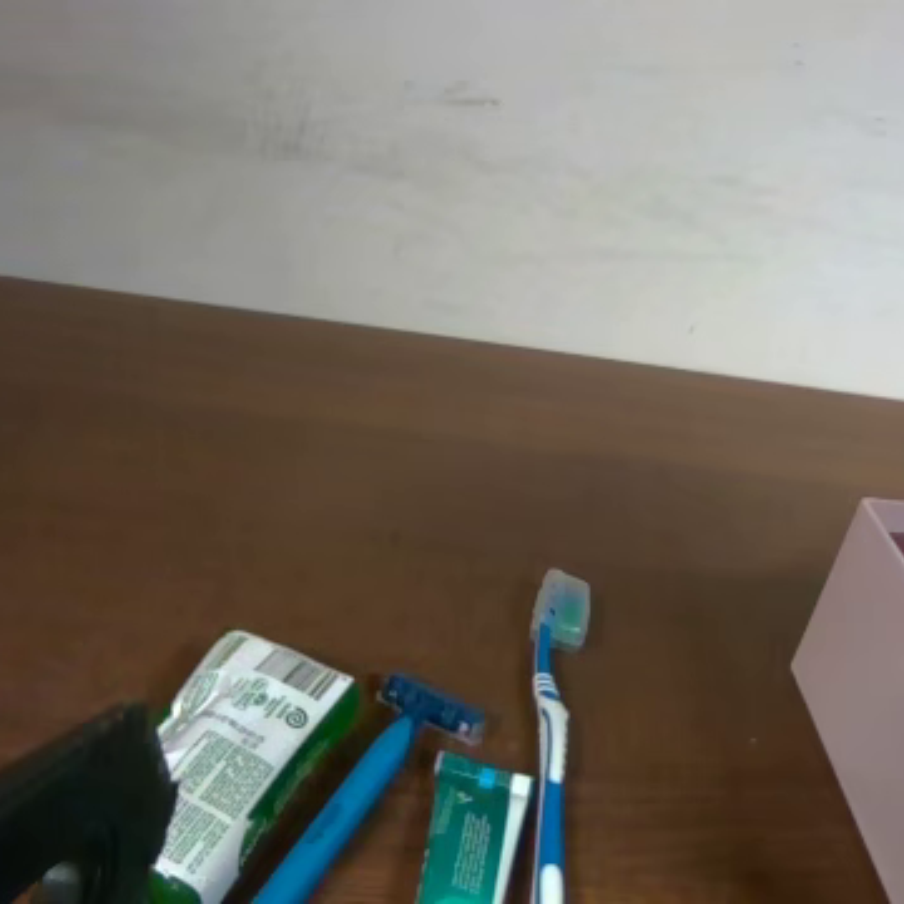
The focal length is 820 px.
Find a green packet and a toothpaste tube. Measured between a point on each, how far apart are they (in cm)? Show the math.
Green packet: pixel (267, 704), depth ≈ 26.2 cm
Toothpaste tube: pixel (483, 794), depth ≈ 27.1 cm
Offset across the image ≈ 7.6 cm
Depth offset = 27.1 - 26.2 = 0.9 cm
Total distance = sqrt(offset across the image^2 + depth offset^2) = sqrt(7.6^2 + 0.9^2) = 7.7 cm
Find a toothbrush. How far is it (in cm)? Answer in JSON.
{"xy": [561, 598], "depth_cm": 36.0}
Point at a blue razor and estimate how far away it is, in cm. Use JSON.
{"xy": [428, 706], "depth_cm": 30.0}
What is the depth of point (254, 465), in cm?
43.2
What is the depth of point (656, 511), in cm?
46.1
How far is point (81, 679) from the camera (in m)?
0.296
